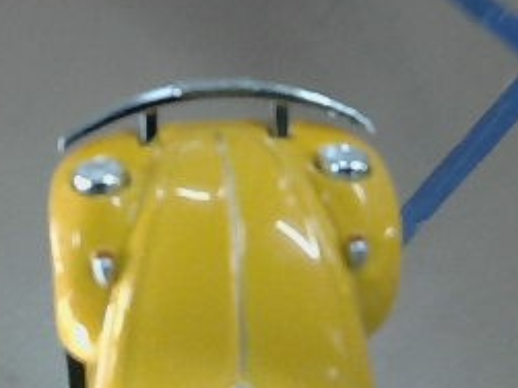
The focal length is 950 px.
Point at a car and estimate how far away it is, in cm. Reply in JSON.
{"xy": [225, 248], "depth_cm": 13.0}
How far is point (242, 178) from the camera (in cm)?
13.7
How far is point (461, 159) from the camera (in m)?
0.331
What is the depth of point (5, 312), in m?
0.345
